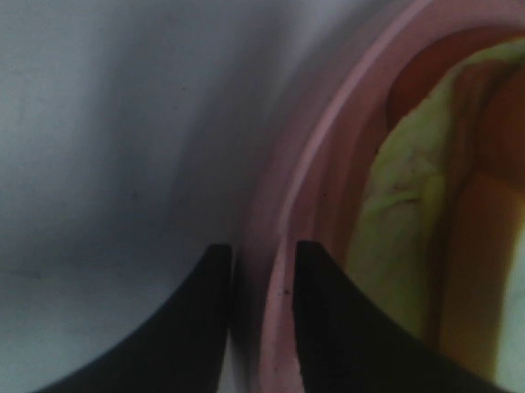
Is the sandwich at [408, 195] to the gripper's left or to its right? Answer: Right, that's it.
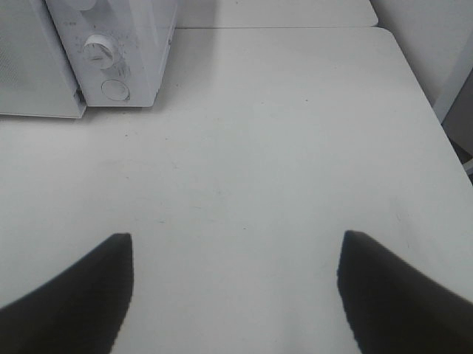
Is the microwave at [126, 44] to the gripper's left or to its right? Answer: Left, that's it.
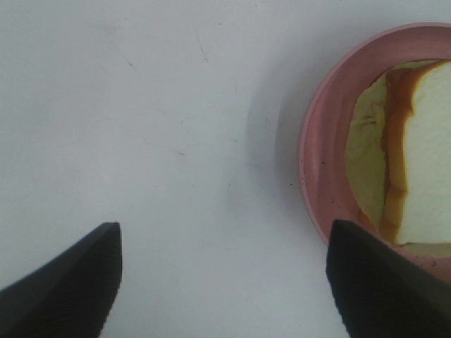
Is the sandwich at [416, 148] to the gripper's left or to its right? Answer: Right, that's it.
